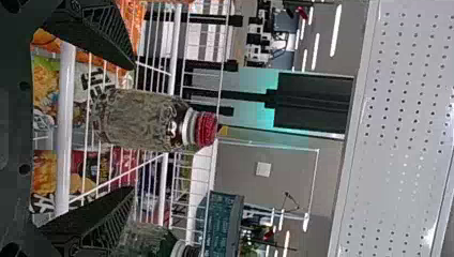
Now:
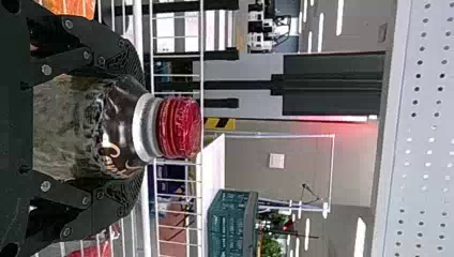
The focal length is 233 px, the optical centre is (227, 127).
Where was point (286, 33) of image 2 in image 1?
[283, 48]
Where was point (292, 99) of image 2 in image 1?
[284, 113]
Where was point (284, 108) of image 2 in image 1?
[275, 121]
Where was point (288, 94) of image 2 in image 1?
[280, 109]
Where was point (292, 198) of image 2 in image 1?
[275, 206]
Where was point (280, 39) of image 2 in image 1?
[276, 52]
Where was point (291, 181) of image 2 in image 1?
[275, 190]
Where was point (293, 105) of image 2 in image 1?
[284, 119]
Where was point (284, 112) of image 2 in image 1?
[275, 125]
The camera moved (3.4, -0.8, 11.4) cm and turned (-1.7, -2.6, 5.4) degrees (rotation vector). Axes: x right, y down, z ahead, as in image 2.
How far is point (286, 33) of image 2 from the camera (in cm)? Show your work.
Same point in image 1: (283, 48)
Lens distortion: small
Without the rotation = (283, 48) rotated by (1.7, 2.6, -5.4) degrees = (287, 34)
Parallax in x = 287 − 286 = 1 px, too small to triangulate
Depth by eye ≈ 836.3 cm
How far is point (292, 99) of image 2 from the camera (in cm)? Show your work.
Same point in image 1: (284, 113)
Lens distortion: small
Without the rotation = (284, 113) rotated by (1.7, 2.6, -5.4) degrees = (294, 100)
Parallax in x = 294 − 292 = 2 px, too small to triangulate
Depth by eye ≈ 124.9 cm
